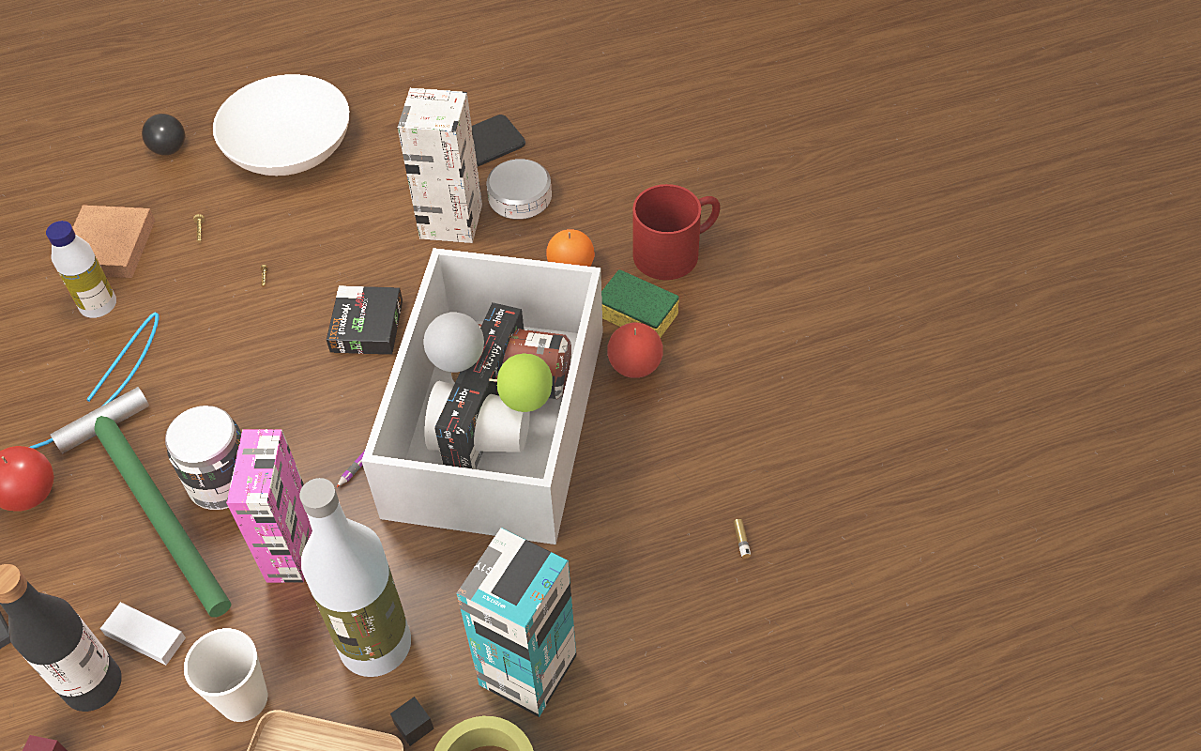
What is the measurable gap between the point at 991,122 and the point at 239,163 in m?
1.031

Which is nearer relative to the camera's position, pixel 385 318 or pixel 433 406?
pixel 433 406

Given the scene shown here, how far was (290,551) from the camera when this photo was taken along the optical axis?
52.03 inches

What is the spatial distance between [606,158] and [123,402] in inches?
27.79

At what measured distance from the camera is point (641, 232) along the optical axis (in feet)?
5.146

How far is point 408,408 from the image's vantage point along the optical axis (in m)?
1.447

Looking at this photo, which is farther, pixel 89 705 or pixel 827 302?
pixel 827 302

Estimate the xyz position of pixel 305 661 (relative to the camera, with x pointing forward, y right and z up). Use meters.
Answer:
(1.321, -0.306, -0.296)

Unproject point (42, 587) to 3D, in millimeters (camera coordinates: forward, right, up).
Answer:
(1378, -604, -229)

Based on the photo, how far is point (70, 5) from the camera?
197.6 centimetres

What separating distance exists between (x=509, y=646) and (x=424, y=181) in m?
0.654

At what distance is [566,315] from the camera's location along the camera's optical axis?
5.061 feet

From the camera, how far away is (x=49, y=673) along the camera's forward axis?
121.7cm

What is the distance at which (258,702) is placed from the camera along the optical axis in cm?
127.0

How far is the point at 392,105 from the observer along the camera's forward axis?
5.984 feet

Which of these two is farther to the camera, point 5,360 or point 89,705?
point 5,360

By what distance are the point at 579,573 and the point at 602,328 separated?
1.110ft
